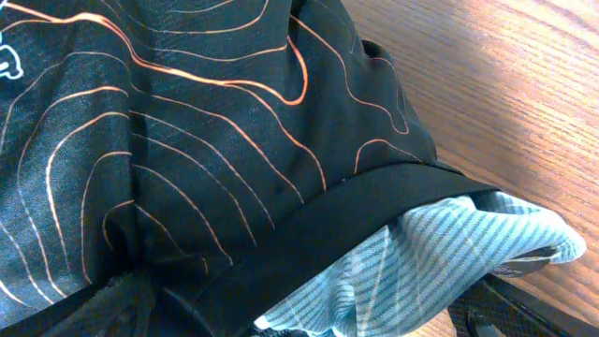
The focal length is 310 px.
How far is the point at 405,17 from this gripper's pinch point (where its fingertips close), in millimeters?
223

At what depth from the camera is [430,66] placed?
0.23 meters

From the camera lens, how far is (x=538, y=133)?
0.727 ft

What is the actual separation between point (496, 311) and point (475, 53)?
0.710 ft

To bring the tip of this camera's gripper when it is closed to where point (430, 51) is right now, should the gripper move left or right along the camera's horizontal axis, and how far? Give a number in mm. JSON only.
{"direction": "right", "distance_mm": 100}

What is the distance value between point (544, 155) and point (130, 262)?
266mm

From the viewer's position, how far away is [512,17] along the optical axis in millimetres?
230

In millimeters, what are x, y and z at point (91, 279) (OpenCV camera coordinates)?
(-64, 34, 91)

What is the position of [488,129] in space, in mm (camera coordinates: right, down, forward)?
(138, -29, 225)

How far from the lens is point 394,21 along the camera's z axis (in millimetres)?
236

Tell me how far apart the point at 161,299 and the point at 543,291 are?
0.25 m

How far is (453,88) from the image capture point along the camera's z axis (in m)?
0.23

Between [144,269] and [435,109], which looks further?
[435,109]

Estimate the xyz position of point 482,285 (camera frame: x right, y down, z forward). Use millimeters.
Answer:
(46, 30, 77)

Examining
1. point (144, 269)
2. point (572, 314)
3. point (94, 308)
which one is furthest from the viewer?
point (572, 314)

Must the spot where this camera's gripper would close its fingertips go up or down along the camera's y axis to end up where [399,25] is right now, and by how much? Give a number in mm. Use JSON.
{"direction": "up", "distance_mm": 145}

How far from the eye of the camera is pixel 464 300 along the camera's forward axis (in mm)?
85

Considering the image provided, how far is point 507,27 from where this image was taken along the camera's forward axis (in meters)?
0.23

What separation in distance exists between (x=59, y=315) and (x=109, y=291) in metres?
0.01

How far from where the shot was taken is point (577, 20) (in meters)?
0.23

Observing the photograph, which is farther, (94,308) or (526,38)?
(526,38)

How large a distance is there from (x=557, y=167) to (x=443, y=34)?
0.13 m

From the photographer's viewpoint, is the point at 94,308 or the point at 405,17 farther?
the point at 405,17

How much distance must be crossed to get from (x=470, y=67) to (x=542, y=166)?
8.9 centimetres

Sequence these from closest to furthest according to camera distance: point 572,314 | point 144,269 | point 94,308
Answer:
1. point 94,308
2. point 144,269
3. point 572,314

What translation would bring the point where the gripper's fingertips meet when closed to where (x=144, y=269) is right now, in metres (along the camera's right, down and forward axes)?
(-0.046, -0.004, -0.005)

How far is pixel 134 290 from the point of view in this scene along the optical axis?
3.25 inches
